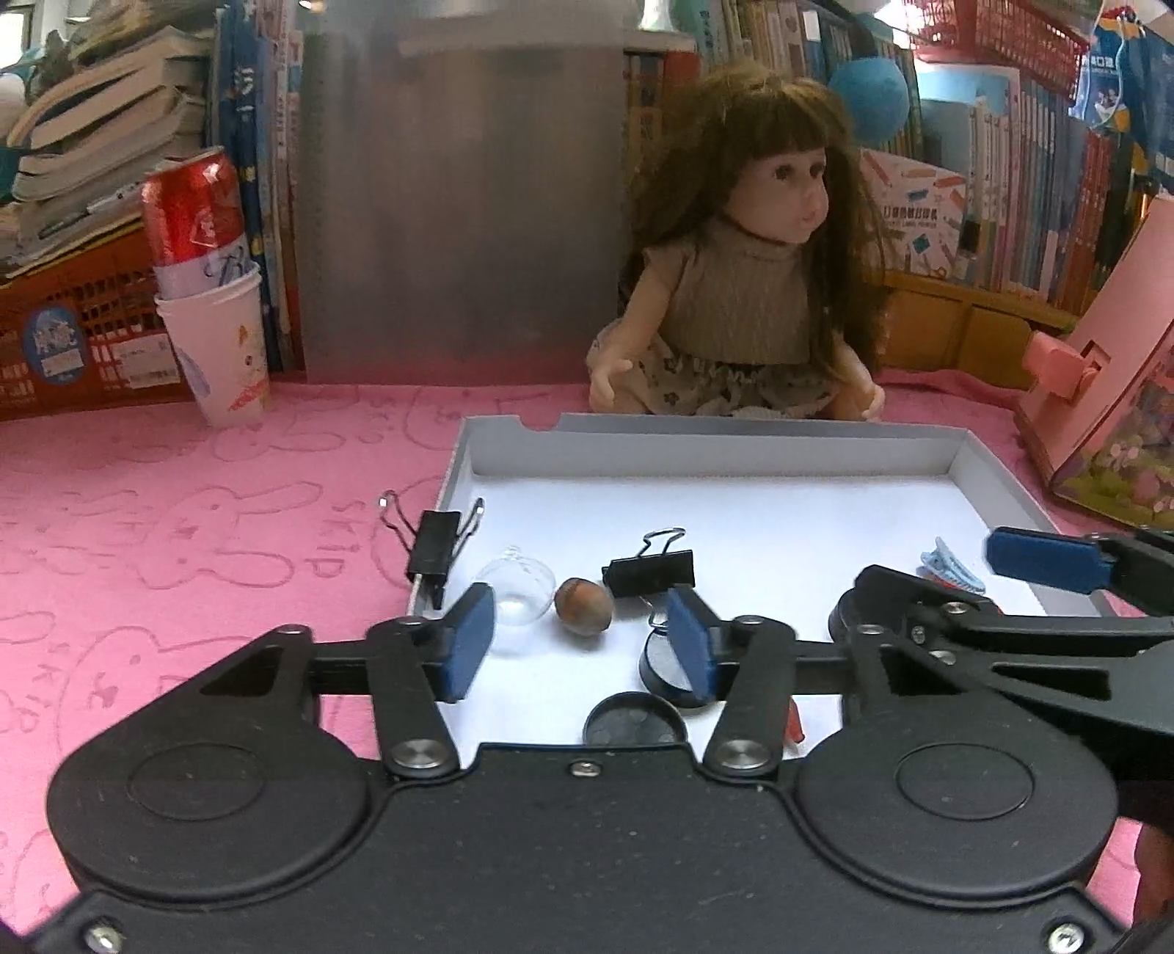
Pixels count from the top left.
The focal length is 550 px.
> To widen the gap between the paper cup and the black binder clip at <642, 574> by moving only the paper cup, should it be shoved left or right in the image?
Left.
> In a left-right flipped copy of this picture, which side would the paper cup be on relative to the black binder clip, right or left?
Right.
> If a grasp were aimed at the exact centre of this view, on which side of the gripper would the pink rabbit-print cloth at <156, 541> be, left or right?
Left.
